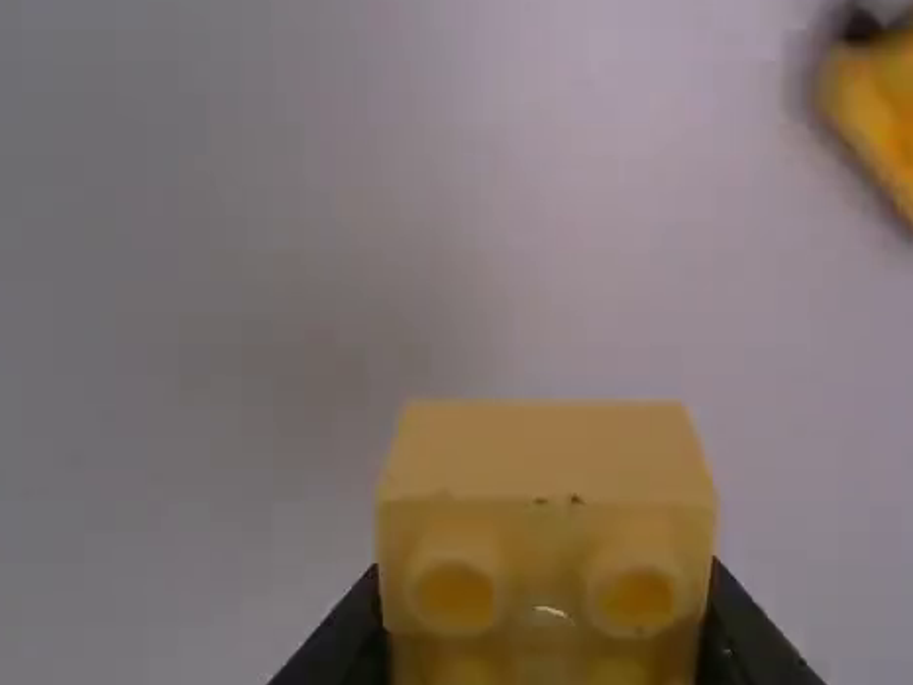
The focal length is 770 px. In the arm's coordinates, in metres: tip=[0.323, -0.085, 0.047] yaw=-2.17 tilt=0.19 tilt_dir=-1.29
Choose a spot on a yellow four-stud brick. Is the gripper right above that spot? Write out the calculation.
Yellow four-stud brick: pixel (548, 456)
Where the gripper would land: (545, 597)
Error right in the image ≈ 0.000 m
Error up in the image ≈ 0.022 m
Image right, in the arm's axes = (cos(yaw), sin(yaw)) = (cos(-2.17), sin(-2.17)) = (-0.564, -0.826)
Image up, in the arm's axes = (-sin(yaw), cos(yaw)) = (0.826, -0.564)
Move = error right × image right + error up × image up = 0.000 × (-0.564, -0.826) + 0.022 × (0.826, -0.564) = (0.018, -0.012) m
New position = tip + move = (0.323, -0.085) + (0.018, -0.012) = (0.341, -0.097) m
Length of the move = √(0.018² + (-0.012)²) = 0.022 m
Lined up (within 0.02 m)? 0.022 ≥ 0.02, so no
